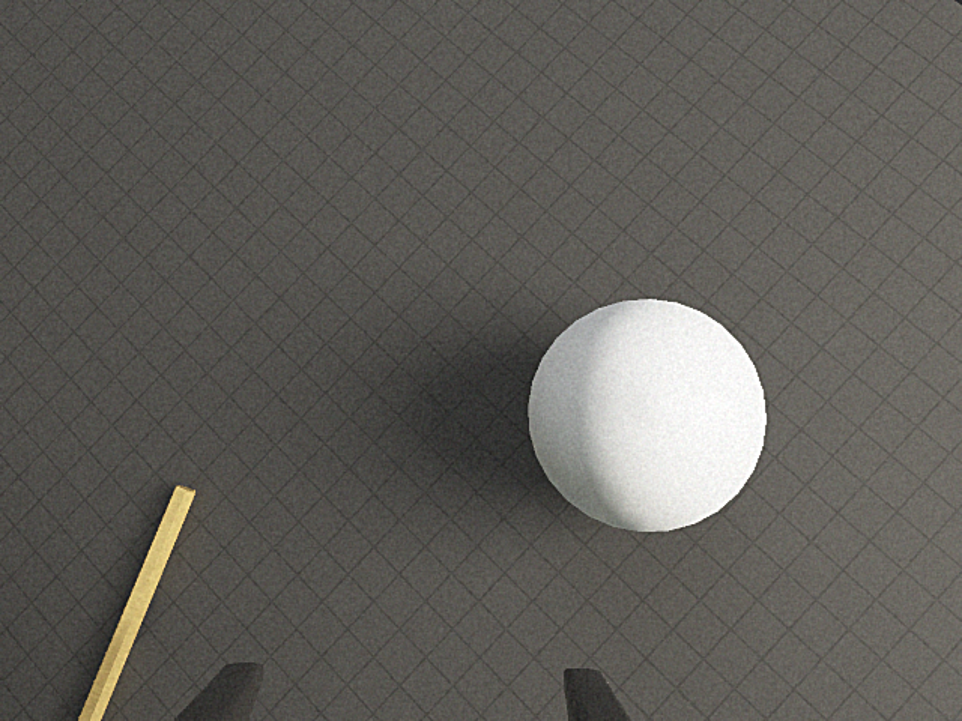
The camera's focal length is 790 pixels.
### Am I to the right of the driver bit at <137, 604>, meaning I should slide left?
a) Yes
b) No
a

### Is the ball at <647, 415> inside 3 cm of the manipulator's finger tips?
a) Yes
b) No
b

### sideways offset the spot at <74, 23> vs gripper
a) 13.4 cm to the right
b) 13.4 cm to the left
b

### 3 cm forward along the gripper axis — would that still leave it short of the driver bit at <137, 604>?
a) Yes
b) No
a

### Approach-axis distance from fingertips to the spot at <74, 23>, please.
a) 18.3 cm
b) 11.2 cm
a

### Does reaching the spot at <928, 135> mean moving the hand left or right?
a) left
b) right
b

